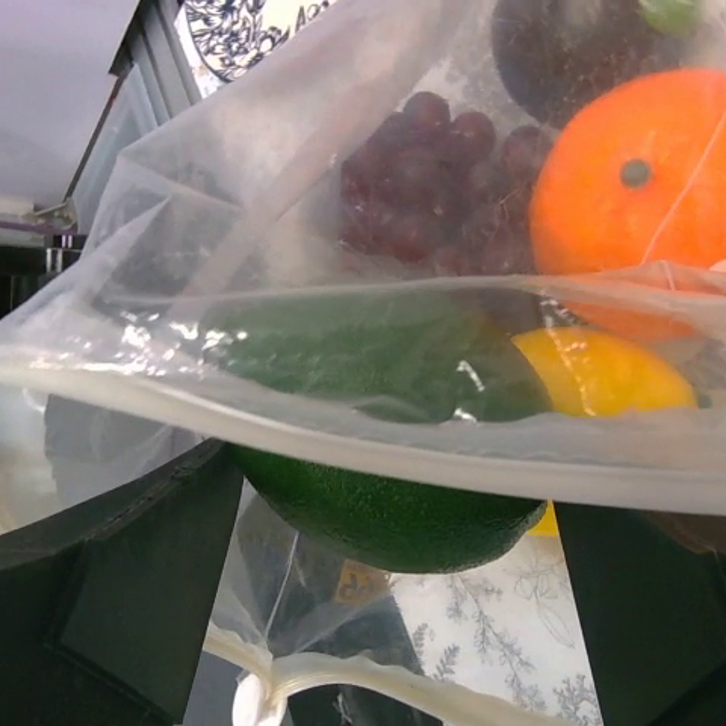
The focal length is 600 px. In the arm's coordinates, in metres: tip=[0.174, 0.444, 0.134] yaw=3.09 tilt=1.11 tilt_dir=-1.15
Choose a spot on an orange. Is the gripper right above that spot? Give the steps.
Orange: pixel (658, 174)
Spot straight below the gripper: (395, 446)
Offset right in the picture ≈ 0.054 m
Offset up in the picture ≈ 0.067 m
Picture right, in the arm's axes = (cos(yaw), sin(yaw)) = (cos(3.09), sin(3.09)) = (-0.999, 0.052)
Picture up, in the arm's axes = (-sin(yaw), cos(yaw)) = (-0.052, -0.999)
Move = offset right · picture right + offset up · picture up = 0.054 · (-0.999, 0.052) + 0.067 · (-0.052, -0.999) = (-0.057, -0.064) m
New position = tip + move = (0.174, 0.444) + (-0.057, -0.064) = (0.117, 0.380) m
Distance to move = √((-0.057)² + (-0.064)²) = 0.086 m
Lined up (within 0.02 m)? 0.086 ≥ 0.02, so no
